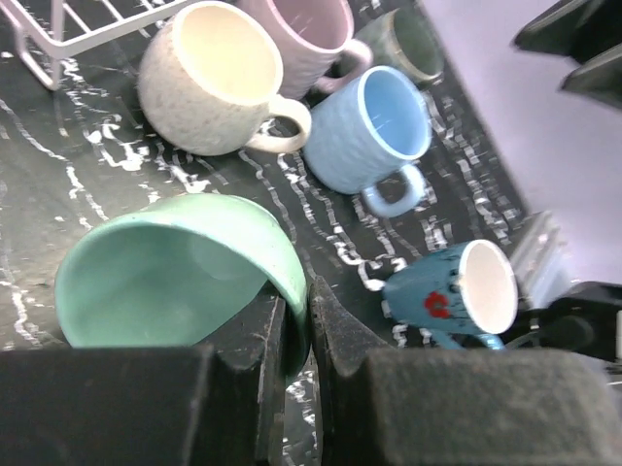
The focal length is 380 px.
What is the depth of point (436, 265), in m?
0.337
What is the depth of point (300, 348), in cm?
12.4
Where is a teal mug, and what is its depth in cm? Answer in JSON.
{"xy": [167, 271], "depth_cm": 17.2}
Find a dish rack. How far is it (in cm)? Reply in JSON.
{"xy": [59, 49], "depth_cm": 22.3}
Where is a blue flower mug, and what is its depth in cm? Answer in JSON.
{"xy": [459, 290], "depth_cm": 30.9}
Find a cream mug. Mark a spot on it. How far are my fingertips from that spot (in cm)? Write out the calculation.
Where the fingertips would meet: at (299, 284), depth ≈ 14.9 cm
Cream mug: at (212, 63), depth ≈ 27.9 cm
Ahead = object depth − fingertip depth = 27.9 − 14.9 = 13.0 cm
Right of the fingertips ≈ -6.6 cm
Down from the fingertips ≈ -14.6 cm
Total distance = √(ahead² + right² + down²) = √(13.0² + (-6.6)² + (-14.6)²) = 20.6 cm
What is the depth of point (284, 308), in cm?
11.0
